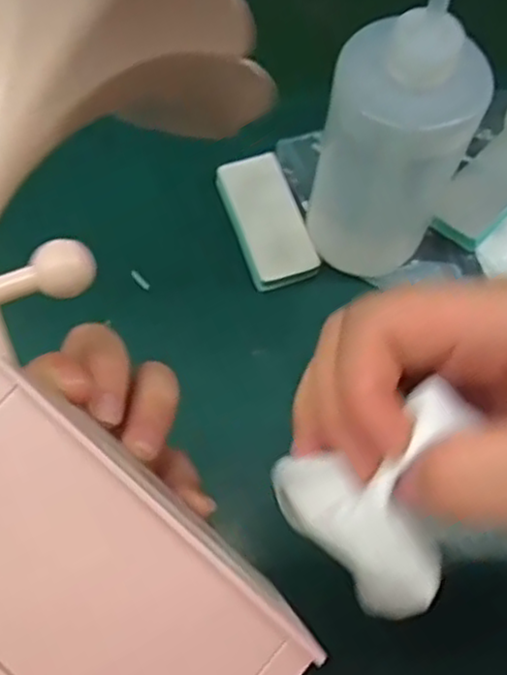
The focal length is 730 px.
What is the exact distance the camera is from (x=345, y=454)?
0.739ft

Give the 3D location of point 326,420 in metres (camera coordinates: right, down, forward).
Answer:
(0.023, 0.026, 0.229)

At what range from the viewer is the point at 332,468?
8.97 inches

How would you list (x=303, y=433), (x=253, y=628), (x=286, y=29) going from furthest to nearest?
(x=286, y=29) > (x=303, y=433) > (x=253, y=628)

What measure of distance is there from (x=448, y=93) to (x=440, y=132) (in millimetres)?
21

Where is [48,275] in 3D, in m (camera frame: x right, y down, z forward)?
(-0.062, -0.019, 0.221)

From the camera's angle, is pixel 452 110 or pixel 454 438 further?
pixel 452 110

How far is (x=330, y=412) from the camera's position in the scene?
227mm

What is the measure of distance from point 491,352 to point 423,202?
0.807 feet

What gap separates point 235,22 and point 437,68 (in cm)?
17.3

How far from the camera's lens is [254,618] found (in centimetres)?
16.4

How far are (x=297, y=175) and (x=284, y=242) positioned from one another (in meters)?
0.064

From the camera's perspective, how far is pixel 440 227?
1.534 ft

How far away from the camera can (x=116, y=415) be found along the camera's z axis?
26.2 centimetres

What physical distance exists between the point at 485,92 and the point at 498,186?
0.122 m

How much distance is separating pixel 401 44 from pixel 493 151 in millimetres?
155

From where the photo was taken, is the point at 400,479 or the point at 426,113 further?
the point at 426,113

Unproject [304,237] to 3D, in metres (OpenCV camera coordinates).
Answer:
(0.032, -0.063, 0.463)

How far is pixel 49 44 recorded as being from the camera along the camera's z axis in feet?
0.698

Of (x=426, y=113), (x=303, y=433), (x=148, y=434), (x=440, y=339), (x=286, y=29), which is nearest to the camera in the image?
(x=440, y=339)

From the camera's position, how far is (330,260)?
464mm

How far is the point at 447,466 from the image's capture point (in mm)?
208

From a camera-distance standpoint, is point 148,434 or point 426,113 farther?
point 426,113
